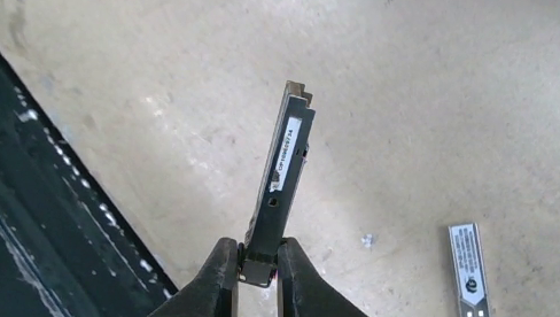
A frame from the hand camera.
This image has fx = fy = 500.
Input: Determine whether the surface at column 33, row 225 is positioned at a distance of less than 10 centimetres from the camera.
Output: No
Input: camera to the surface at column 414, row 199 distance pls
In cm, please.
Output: Approximately 23.3 centimetres.
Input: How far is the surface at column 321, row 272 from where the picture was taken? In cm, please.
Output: Close to 24.4 centimetres.
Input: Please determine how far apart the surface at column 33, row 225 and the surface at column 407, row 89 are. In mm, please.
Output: About 217 millimetres apart.
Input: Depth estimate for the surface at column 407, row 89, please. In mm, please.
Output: Depth: 233 millimetres.
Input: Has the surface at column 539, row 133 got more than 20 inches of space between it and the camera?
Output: No
